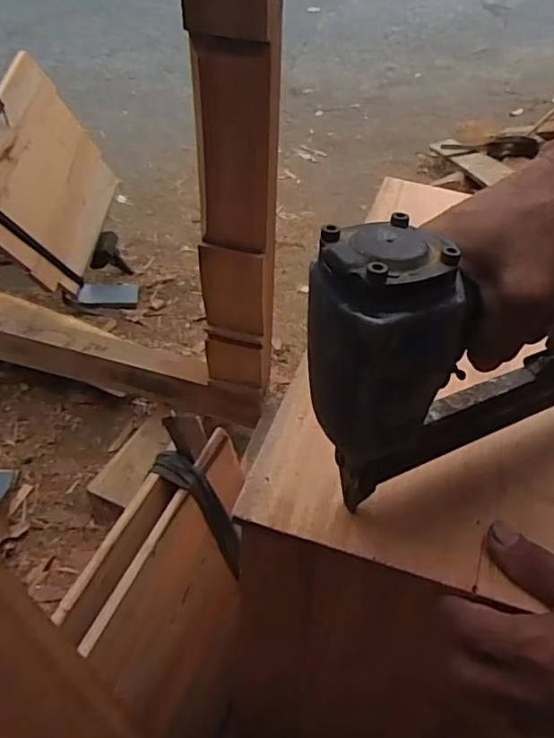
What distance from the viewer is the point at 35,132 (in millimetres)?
1394

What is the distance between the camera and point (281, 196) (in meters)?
2.19

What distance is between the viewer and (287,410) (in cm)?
38.5

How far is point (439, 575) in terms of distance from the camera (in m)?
0.30

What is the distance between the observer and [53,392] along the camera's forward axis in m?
1.36

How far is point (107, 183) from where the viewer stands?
164.5cm

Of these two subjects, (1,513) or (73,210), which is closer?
(1,513)

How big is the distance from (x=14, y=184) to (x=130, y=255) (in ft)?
1.63

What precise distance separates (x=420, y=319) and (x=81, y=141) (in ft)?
5.14

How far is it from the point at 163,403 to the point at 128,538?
2.049 ft

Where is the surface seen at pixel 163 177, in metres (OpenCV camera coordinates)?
(-0.460, -0.790, 2.257)

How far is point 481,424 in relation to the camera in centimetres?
33.6

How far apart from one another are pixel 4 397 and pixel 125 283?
1.716 feet

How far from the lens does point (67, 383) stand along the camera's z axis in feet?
4.50

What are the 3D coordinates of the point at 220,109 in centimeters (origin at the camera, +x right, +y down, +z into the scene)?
(-7.7, -35.3, 73.2)

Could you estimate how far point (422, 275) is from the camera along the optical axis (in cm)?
20.6

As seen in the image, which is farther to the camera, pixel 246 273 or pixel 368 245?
pixel 246 273

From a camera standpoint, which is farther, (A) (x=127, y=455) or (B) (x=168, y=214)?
(B) (x=168, y=214)

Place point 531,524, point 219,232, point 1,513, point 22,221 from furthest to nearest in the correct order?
1. point 22,221
2. point 1,513
3. point 219,232
4. point 531,524

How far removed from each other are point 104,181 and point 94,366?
68.1cm

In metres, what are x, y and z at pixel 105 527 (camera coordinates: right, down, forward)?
(-0.318, 0.295, 1.104)

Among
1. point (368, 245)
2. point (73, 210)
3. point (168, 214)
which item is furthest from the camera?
point (168, 214)

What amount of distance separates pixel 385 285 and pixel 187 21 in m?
0.63
